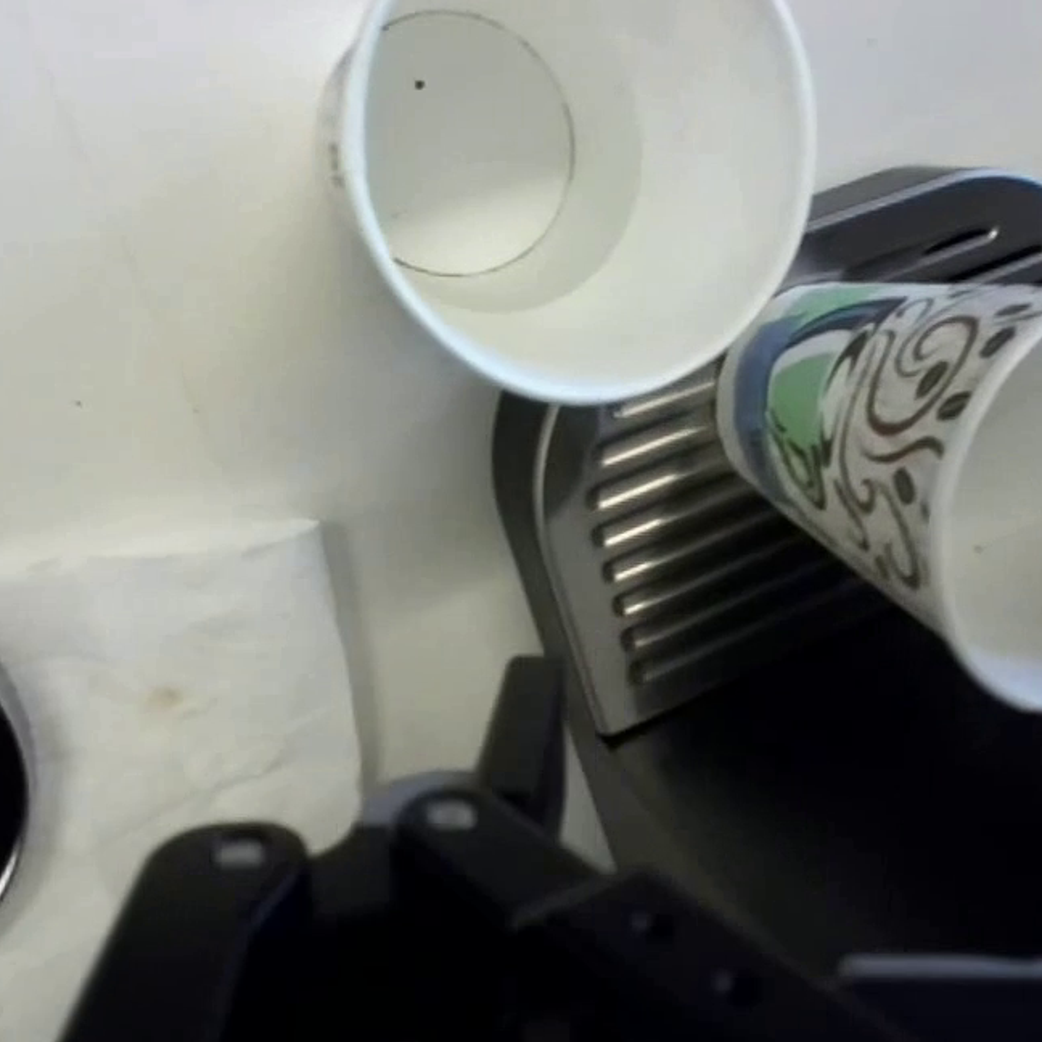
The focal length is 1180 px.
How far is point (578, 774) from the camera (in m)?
0.379
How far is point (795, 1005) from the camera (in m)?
0.083
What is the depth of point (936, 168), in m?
0.346
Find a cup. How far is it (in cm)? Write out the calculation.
Pixel: (1013, 436)
Endpoints: (996, 287), (1010, 703)
Size in pixels = sqrt((1010 - 996)^2 + (703 - 287)^2) = 416 px
Actual size: about 8.2 cm
Distance = focal length * actual size / size in pixels = 1180 * 8.2 / 416 = 23.3 cm
